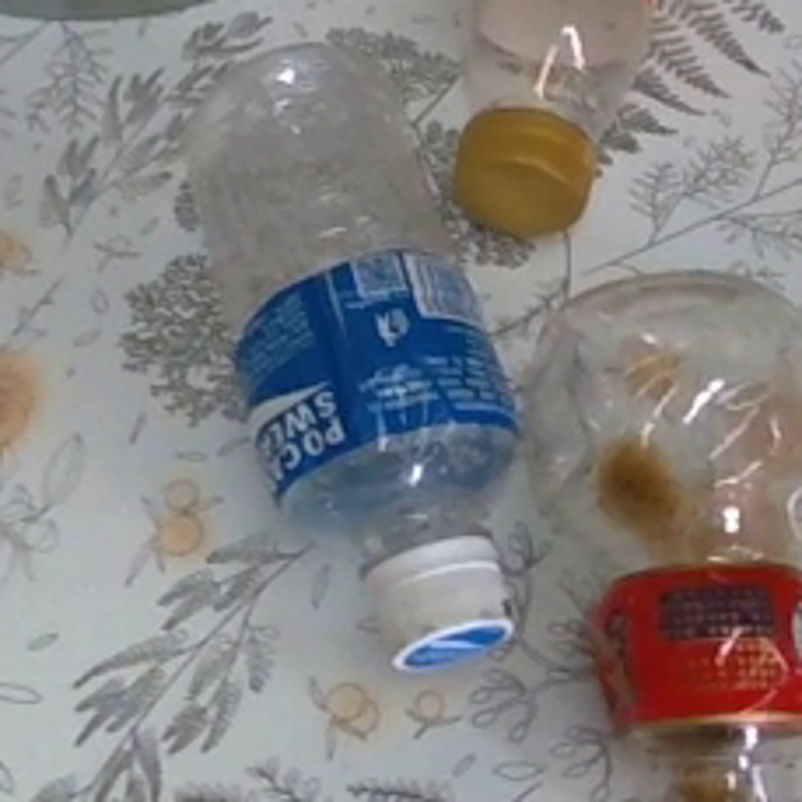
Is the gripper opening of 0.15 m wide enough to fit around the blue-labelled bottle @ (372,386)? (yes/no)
yes
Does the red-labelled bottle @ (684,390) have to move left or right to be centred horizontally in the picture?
left
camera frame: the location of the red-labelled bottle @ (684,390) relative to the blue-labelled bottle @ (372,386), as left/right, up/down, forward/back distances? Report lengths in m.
0.07 right, 0.00 down, 0.01 forward
